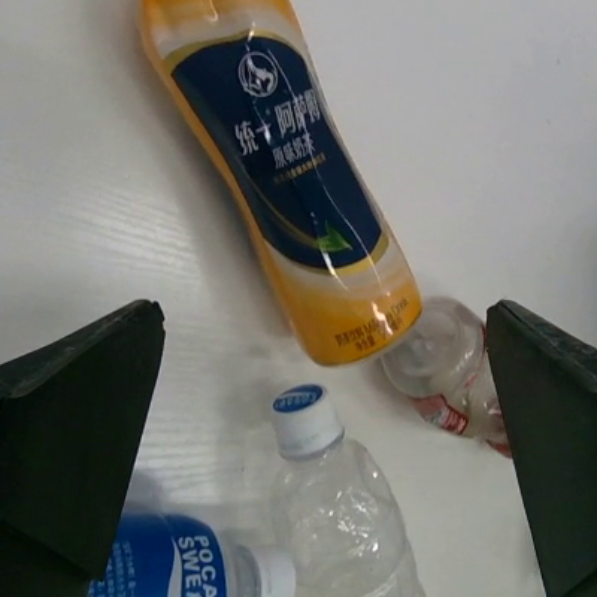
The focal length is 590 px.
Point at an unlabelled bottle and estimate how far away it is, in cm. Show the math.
Position in the image: (335, 511)
Edge pixels: (271, 517), (387, 483)
Span in the image = √((387 - 271)² + (517 - 483)²) = 121 px
Real span ≈ 5.9 cm
Distance = focal length × real span / span in the image = 590 × 5.9 / 121 = 28.8 cm
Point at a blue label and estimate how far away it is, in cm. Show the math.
Position in the image: (255, 97)
Edge pixels: (223, 42), (351, 265)
Span in the image = √((351 - 223)² + (265 - 42)²) = 257 px
Real span ≈ 10.4 cm
Distance = focal length × real span / span in the image = 590 × 10.4 / 257 = 23.9 cm
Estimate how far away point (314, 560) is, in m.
0.269
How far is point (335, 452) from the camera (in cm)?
27.3
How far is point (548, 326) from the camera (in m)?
0.123
